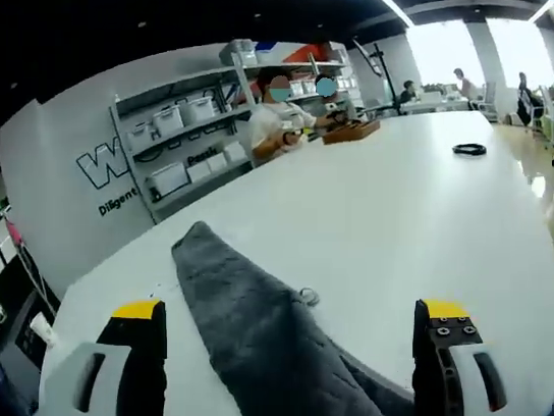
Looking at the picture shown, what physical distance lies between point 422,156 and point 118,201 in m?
2.707

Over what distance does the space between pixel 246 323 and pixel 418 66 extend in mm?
6241

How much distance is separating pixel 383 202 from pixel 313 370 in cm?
34.5

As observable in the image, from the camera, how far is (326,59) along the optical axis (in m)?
4.101

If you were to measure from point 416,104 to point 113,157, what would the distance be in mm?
3870

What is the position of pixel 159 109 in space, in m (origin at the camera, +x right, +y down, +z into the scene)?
(-1.470, -1.209, 2.189)

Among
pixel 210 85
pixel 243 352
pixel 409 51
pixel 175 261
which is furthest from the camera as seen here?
pixel 409 51

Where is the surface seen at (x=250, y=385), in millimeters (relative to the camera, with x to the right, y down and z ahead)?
(-26, 158, 143)

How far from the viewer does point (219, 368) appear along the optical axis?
166 mm

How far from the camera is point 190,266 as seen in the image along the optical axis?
1.248 feet

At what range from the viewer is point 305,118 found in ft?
5.115

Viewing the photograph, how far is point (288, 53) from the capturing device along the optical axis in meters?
3.556

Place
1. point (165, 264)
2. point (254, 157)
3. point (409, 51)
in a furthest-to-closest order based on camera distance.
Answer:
point (409, 51) > point (254, 157) > point (165, 264)

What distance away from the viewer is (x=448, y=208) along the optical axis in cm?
28.4

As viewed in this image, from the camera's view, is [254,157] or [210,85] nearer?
[254,157]

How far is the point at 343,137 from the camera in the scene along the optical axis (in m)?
1.094

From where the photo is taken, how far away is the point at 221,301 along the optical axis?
27.1cm

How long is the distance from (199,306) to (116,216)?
2.458m

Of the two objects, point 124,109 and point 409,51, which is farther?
point 409,51

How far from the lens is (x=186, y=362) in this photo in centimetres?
20.1

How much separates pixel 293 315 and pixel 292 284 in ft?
0.302

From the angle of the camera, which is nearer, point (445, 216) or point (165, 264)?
point (445, 216)

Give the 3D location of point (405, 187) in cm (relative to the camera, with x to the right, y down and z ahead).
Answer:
(28.0, -4.6, 40.9)
